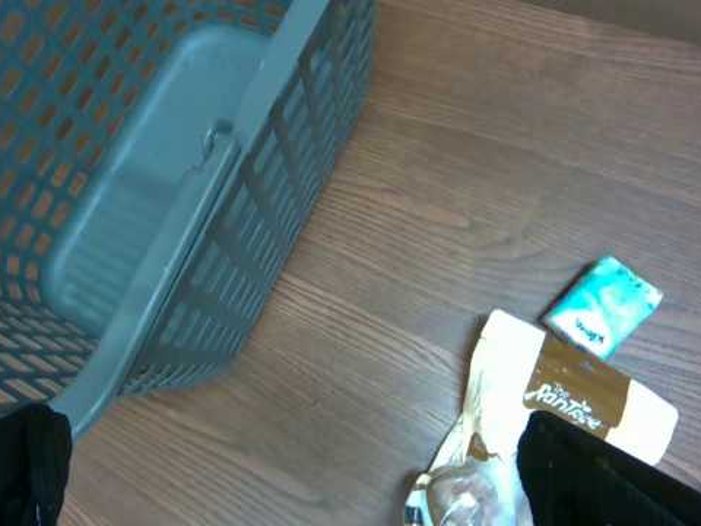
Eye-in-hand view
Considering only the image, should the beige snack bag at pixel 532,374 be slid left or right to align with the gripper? left
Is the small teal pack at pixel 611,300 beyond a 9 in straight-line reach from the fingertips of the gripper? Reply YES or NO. YES
